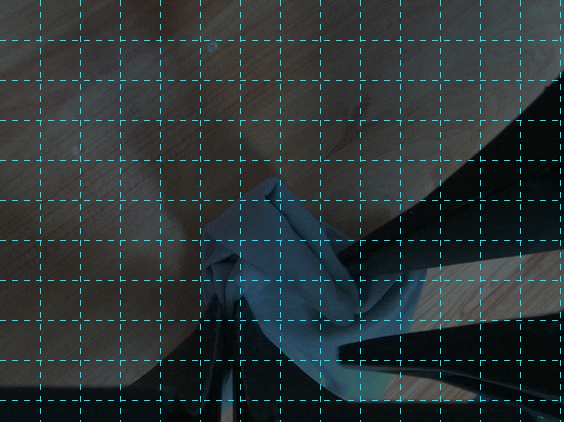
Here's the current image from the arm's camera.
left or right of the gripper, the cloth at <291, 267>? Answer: right
